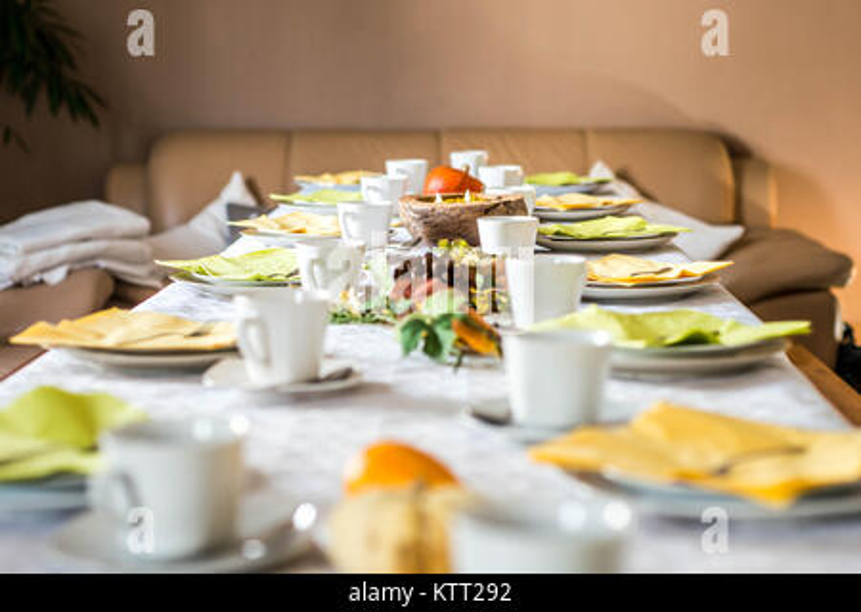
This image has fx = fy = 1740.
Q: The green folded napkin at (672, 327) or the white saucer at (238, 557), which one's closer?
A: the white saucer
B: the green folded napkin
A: A
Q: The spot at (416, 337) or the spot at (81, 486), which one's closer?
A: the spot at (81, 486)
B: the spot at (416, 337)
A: A
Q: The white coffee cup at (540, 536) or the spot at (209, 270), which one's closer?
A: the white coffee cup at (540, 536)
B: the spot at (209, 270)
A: A
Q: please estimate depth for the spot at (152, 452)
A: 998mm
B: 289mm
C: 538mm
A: A
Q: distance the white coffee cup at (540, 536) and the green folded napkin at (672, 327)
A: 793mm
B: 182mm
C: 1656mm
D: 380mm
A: D
